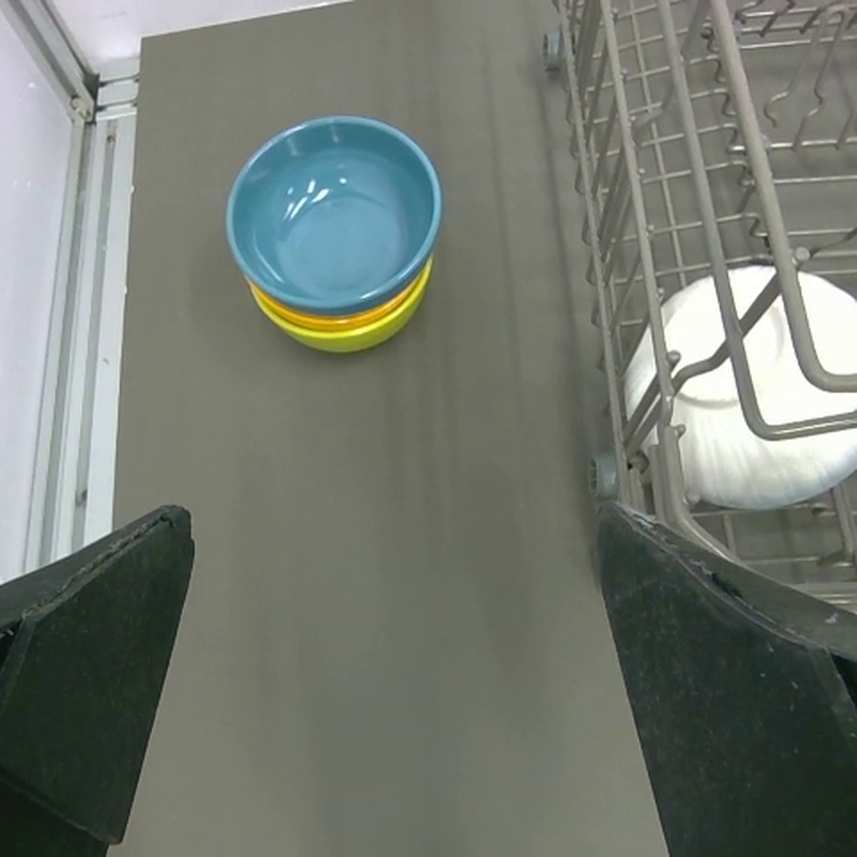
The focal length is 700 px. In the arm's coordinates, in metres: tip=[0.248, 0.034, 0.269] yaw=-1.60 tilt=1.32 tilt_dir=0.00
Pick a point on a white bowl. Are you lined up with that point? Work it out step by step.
White bowl: pixel (770, 384)
Going straight down, the gripper lands at: (449, 665)
Gap right in the picture ≈ 0.143 m
Gap up in the picture ≈ 0.094 m
Picture right, in the arm's axes = (cos(yaw), sin(yaw)) = (cos(-1.60), sin(-1.60)) = (-0.029, -1.000)
Picture up, in the arm's axes = (-sin(yaw), cos(yaw)) = (1.000, -0.029)
Move = gap right × picture right + gap up × picture up = 0.143 × (-0.029, -1.000) + 0.094 × (1.000, -0.029) = (0.090, -0.146) m
Target = tip + move = (0.248, 0.034) + (0.090, -0.146) = (0.338, -0.112) m
Distance to move = √(0.090² + (-0.146)²) = 0.172 m
Lined up (within 0.02 m)? 0.172 ≥ 0.02, so no
